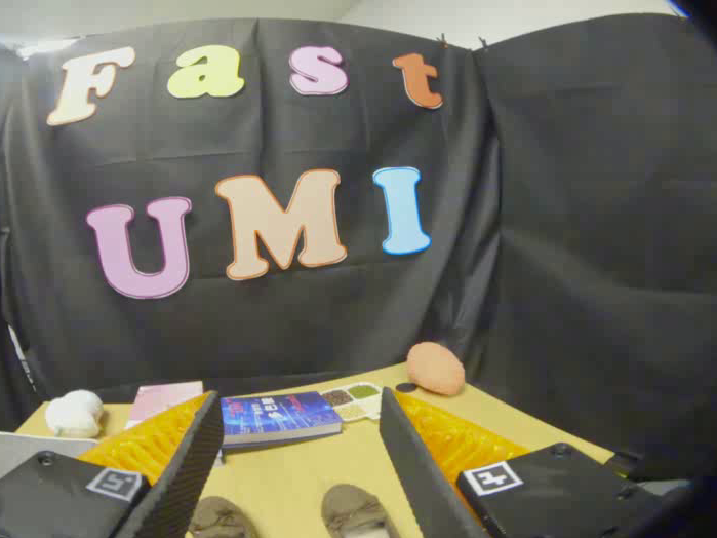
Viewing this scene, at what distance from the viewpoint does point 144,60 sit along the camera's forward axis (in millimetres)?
750

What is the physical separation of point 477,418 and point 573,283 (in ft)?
1.994

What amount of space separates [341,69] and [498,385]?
1.455 m

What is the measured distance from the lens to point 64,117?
67.4 centimetres

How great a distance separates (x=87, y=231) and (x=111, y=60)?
0.725 m

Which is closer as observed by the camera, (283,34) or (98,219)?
(98,219)

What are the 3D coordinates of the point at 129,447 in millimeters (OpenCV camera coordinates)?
(-72, 69, 77)

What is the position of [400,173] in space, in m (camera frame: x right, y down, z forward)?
(0.151, -0.372, 1.103)

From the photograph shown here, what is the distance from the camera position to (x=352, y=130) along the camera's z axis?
1035 mm

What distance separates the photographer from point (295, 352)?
1012 mm

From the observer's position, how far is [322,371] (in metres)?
1.048

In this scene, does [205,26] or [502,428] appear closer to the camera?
[502,428]

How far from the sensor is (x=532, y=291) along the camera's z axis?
107.2 centimetres

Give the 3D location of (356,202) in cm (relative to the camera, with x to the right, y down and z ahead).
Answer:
(-0.3, -24.2, 105.9)

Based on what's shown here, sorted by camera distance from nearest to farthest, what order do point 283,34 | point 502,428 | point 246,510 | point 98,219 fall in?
point 246,510 → point 502,428 → point 98,219 → point 283,34

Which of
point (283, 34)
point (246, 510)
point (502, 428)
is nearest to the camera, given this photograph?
point (246, 510)

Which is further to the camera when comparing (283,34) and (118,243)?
(283,34)

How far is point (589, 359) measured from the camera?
858 millimetres

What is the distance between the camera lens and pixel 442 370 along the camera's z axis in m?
0.785

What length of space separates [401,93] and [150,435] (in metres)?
1.324

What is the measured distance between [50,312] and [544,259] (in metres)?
1.608

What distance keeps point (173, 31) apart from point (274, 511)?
1.570 metres

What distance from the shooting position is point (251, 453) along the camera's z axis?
0.557m
